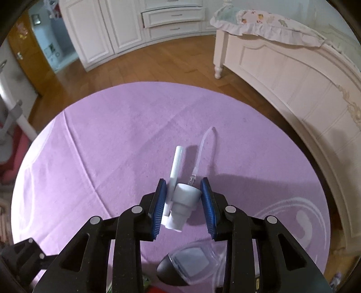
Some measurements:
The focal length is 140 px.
[INFO] closer: the purple cloth near (101, 146) or the surface at (223, 79): the purple cloth near (101, 146)
[INFO] the purple cloth near (101, 146) / the surface at (152, 255) distance: 130 mm
[INFO] distance the surface at (197, 66) to the surface at (236, 85): 427 mm
[INFO] estimated depth of the surface at (227, 78): 1043 mm
[INFO] the surface at (152, 255) z distance from camera: 98 mm
[INFO] Euclidean distance the surface at (223, 79) to the surface at (227, 78): 51 mm
